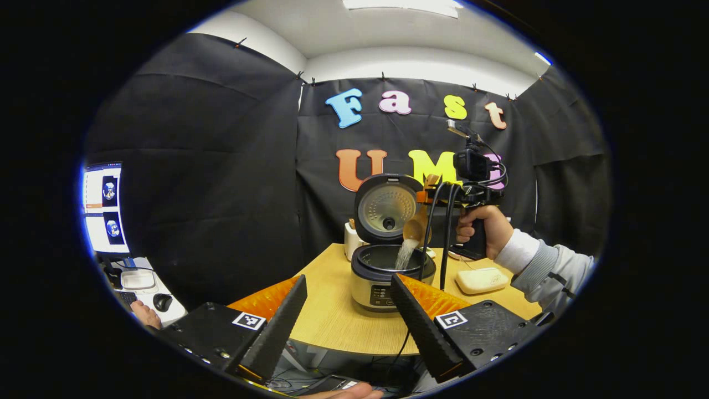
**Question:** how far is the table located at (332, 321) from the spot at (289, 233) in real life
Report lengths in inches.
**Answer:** roughly 29.8 in

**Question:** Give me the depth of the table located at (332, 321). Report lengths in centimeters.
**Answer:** 33.6 cm from the camera.

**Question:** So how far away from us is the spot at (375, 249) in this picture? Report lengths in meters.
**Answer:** 0.524 m or so.

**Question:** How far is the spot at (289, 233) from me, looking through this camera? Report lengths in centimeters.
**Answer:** 100.6 cm from the camera.

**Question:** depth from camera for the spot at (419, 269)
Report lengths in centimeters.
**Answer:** Estimated at 37.0 cm.

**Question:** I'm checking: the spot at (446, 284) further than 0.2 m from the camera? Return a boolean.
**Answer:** true

